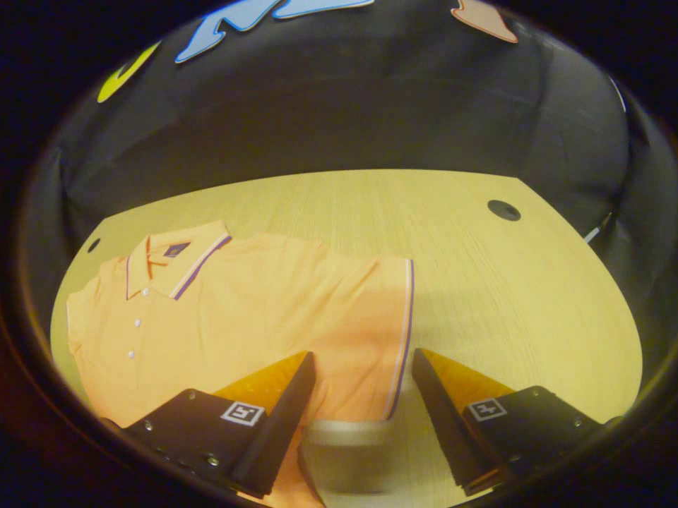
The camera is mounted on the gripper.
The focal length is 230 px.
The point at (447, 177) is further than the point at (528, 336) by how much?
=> Around 23.0 centimeters.
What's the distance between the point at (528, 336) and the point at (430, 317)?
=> Around 8.8 centimeters.
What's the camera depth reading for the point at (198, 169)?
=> Around 36.0 centimeters.
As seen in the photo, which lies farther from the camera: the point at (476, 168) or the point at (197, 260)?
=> The point at (476, 168).
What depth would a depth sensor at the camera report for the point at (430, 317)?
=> Around 15.0 centimeters.
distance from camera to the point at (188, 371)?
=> Around 12.1 centimeters.
